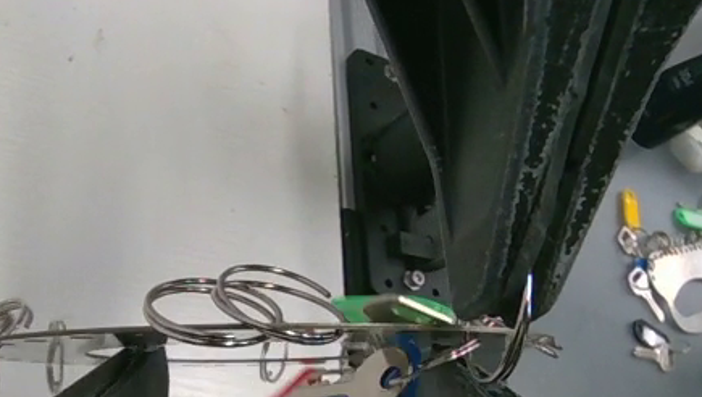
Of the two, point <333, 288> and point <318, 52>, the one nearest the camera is point <333, 288>.
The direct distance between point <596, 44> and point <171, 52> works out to 38.4 cm.
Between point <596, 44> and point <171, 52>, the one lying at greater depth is point <171, 52>.
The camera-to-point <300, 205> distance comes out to 45.5 cm.
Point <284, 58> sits 50.4 cm from the camera.
